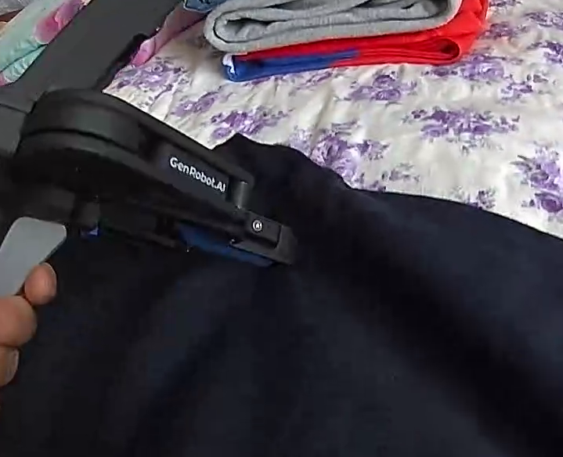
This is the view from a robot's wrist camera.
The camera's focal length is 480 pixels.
point (256, 439) to point (167, 131) straight line (metres) = 0.114
estimated depth of point (172, 455) (metres) = 0.173
point (167, 131) z distance from camera (metres) = 0.151
point (318, 419) z-depth (metres) = 0.164
sensor-to-point (182, 360) distance (metres) = 0.204
camera depth of point (273, 235) (metres) = 0.209
lens-to-point (268, 382) distance (metres) = 0.183
range point (182, 360) to point (268, 382) (metres) = 0.045
